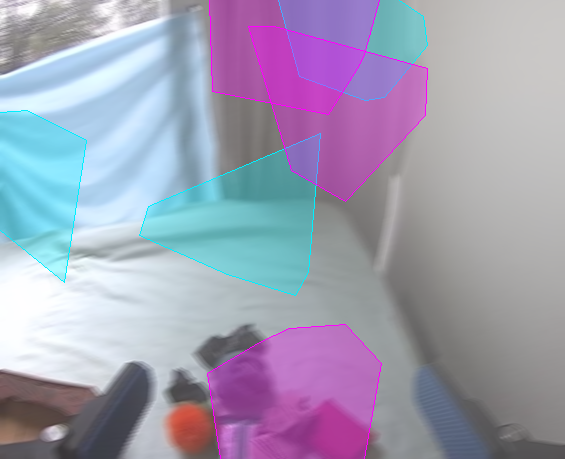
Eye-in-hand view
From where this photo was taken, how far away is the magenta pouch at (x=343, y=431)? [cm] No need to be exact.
33 cm
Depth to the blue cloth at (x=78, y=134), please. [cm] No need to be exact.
87 cm
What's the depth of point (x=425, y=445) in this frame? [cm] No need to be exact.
32 cm
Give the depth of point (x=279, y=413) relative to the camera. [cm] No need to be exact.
35 cm
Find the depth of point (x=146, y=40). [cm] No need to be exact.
77 cm
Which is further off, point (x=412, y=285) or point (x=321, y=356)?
point (x=412, y=285)
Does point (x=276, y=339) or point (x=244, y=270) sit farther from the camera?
point (x=244, y=270)
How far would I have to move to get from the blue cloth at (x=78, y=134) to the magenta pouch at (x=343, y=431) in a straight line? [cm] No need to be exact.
112 cm
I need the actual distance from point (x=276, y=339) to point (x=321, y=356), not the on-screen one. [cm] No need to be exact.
8 cm
